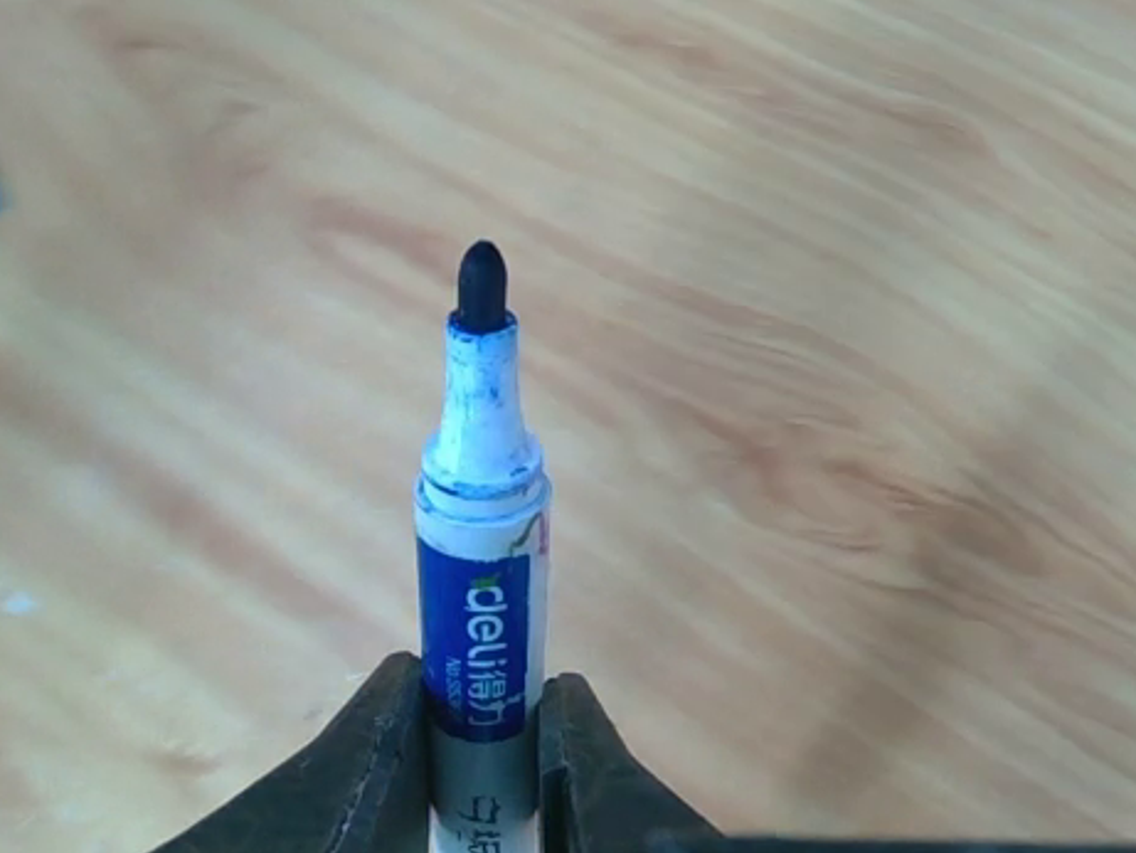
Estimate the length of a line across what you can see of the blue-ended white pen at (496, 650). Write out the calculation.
True size ≈ 1.3 cm
Opposite edges: (425, 650), (543, 650)
Size in the image = 543 − 425 = 118 px
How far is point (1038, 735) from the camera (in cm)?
24.7
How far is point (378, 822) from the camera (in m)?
0.09
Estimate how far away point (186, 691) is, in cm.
31.0
